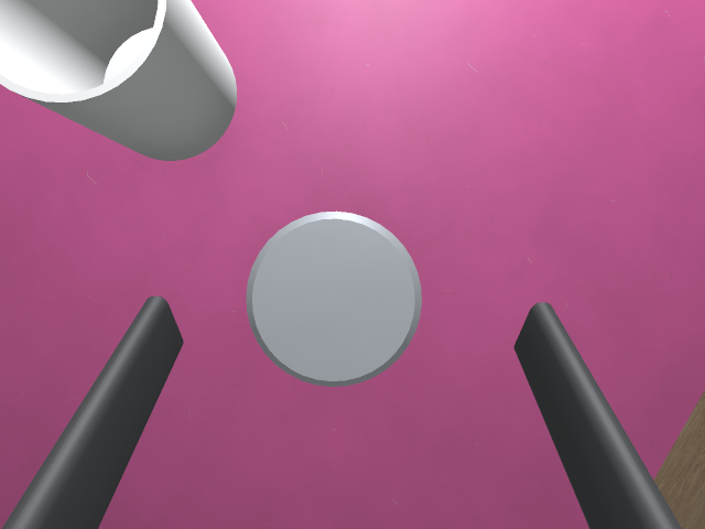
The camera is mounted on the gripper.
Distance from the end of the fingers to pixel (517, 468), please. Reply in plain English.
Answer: 18 cm from the fingertips.
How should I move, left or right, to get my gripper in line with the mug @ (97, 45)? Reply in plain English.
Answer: Left, judging by the image.
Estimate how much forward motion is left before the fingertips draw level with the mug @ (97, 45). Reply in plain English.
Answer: Something like 16 cm.
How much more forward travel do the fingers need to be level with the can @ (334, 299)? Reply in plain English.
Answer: Approx. 6 cm.
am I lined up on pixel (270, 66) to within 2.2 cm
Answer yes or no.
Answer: no
